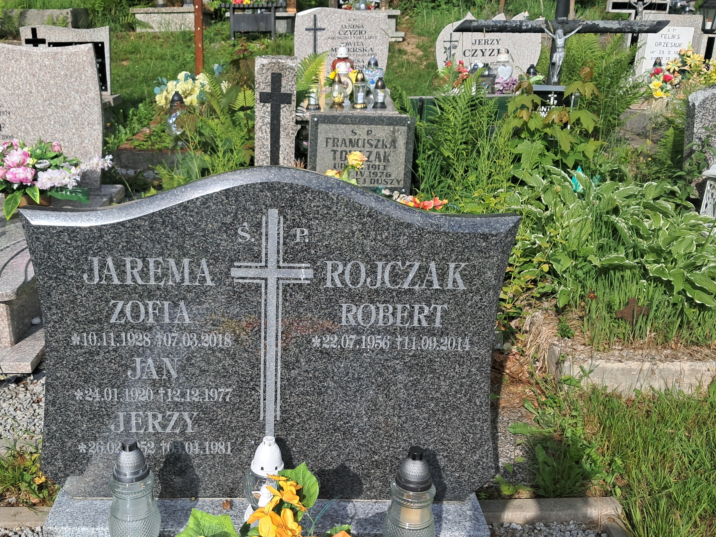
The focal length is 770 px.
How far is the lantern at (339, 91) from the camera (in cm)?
500.0
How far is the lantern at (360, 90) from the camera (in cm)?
489.6
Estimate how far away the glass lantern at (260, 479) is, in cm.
184.4
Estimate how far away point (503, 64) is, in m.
5.30
